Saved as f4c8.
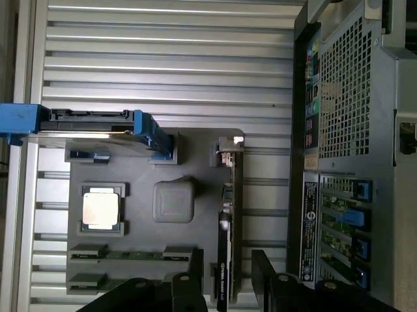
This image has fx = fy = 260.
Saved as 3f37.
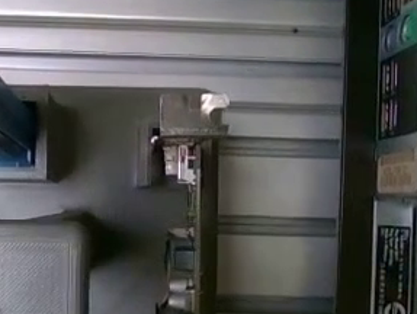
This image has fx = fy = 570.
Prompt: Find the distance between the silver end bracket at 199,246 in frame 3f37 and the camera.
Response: approximately 210 mm

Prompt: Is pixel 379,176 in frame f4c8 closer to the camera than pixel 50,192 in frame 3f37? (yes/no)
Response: yes

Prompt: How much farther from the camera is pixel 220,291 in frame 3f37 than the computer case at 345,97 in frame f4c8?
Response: 60 mm

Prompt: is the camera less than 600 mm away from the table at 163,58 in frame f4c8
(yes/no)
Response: yes

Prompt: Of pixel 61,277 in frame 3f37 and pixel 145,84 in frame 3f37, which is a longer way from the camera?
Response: pixel 145,84 in frame 3f37

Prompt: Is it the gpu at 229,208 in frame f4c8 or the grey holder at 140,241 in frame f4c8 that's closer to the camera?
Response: the gpu

